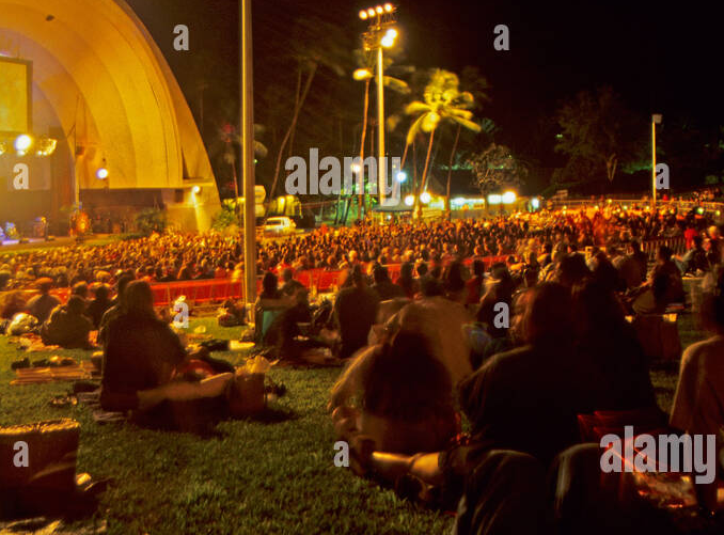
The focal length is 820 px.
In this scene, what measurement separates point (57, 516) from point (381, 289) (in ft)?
17.3

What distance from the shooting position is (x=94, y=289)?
13.7 m

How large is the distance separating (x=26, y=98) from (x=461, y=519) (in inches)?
1039

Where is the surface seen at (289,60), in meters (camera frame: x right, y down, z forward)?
(-4.23, -12.10, 47.21)

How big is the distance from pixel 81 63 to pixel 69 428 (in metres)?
29.2

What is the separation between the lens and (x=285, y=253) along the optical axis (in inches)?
712

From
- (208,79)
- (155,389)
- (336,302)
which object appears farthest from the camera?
(208,79)

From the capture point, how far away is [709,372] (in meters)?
4.53

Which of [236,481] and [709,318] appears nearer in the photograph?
[709,318]

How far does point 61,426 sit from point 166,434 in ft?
5.19

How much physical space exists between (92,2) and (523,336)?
28819 mm

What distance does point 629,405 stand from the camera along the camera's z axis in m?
5.10

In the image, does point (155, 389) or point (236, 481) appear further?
point (155, 389)

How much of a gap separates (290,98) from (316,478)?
4427cm

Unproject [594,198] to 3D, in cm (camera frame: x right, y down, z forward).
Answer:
(1269, -384, 4512)

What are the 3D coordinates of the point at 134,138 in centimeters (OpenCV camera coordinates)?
(-889, -504, 3152)

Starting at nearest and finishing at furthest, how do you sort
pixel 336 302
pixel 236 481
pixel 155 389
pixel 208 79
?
1. pixel 236 481
2. pixel 155 389
3. pixel 336 302
4. pixel 208 79

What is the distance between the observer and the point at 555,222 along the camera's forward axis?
22.0 meters

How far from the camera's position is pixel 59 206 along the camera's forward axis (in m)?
35.5

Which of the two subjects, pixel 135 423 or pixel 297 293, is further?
pixel 297 293

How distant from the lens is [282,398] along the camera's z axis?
774 cm

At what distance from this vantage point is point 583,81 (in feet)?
196

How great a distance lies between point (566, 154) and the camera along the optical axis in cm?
6238
